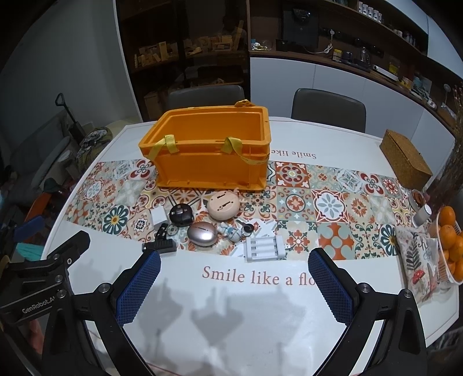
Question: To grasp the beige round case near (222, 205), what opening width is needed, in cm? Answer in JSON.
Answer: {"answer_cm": 7.2}

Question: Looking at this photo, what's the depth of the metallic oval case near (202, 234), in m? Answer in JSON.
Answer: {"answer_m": 0.340}

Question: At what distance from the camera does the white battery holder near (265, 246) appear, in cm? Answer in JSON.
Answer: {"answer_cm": 34.2}

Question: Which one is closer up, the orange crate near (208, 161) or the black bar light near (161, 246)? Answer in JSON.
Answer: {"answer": "black bar light"}

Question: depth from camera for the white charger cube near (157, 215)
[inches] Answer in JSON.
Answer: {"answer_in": 14.9}

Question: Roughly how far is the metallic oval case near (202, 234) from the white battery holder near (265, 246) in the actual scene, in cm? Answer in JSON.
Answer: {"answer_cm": 12.5}

